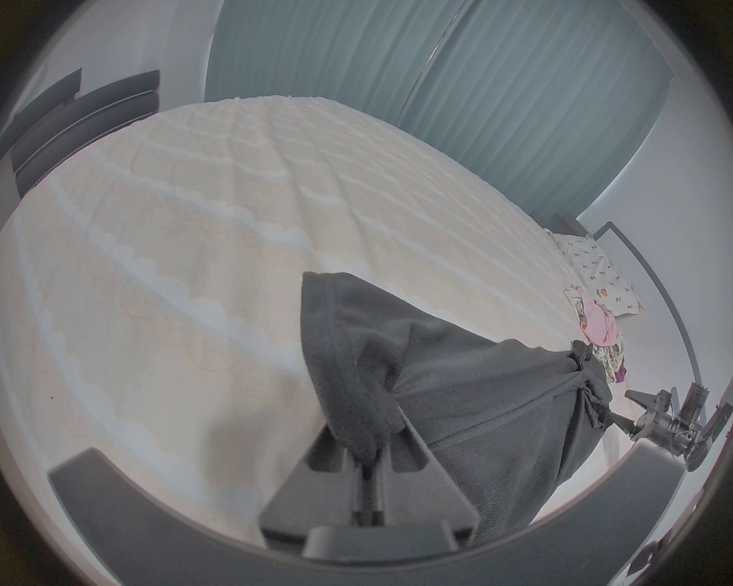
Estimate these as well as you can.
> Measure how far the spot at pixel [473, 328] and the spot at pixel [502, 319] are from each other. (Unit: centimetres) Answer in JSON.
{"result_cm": 6.3}
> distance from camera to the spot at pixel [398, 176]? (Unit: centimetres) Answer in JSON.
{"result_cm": 31.5}
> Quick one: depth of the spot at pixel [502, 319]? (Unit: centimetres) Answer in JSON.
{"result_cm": 19.9}
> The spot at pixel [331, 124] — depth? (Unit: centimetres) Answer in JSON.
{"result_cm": 40.7}
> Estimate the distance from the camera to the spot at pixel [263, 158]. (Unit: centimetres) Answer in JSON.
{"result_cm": 19.4}
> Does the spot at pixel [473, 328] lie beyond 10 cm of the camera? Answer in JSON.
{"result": true}
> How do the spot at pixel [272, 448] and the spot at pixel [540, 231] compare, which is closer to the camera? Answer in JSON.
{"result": "spot at pixel [272, 448]"}
